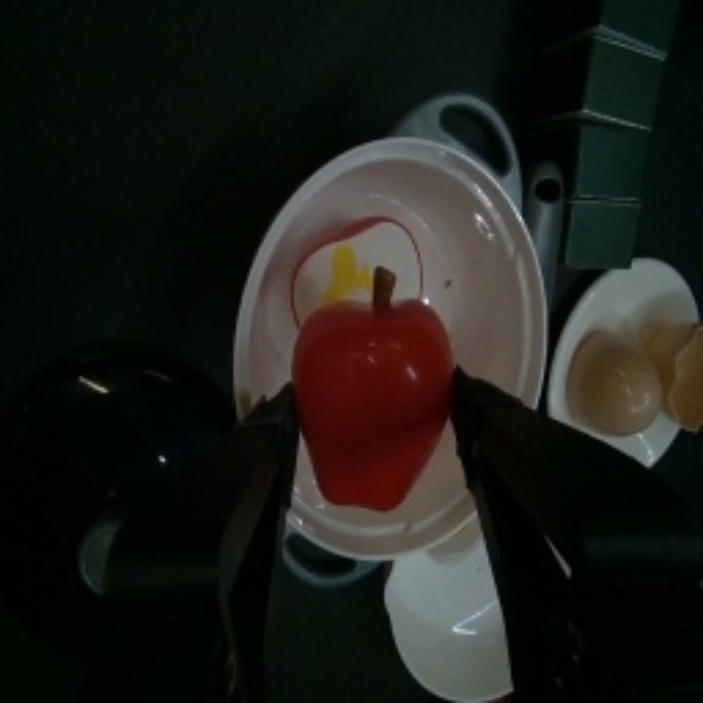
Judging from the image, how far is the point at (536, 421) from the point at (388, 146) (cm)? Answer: I get 7.5 cm.
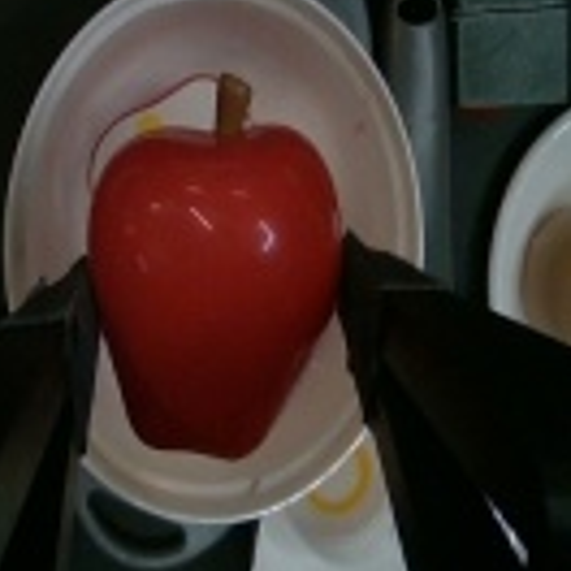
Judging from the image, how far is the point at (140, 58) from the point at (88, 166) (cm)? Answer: I get 3.0 cm.
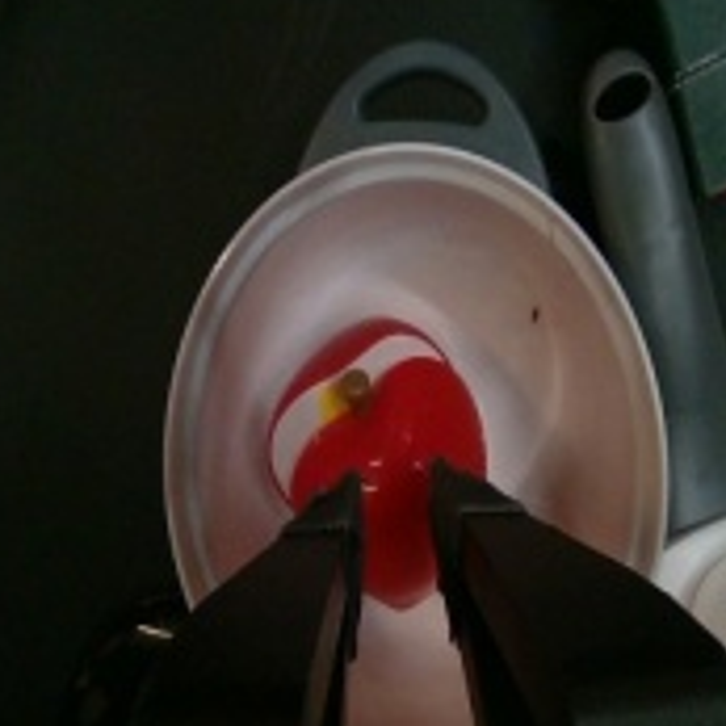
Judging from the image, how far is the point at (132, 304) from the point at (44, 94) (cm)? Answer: I get 6.0 cm.
